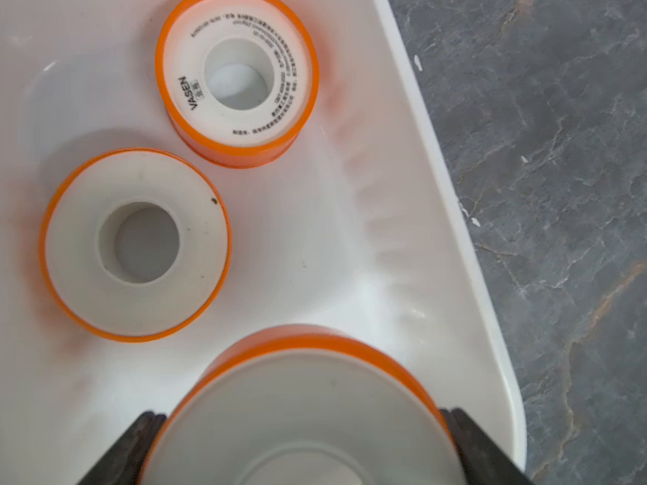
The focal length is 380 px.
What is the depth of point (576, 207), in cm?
22.6
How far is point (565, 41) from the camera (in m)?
0.234
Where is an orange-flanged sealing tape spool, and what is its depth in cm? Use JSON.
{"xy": [237, 58], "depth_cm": 17.0}
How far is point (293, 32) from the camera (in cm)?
16.9
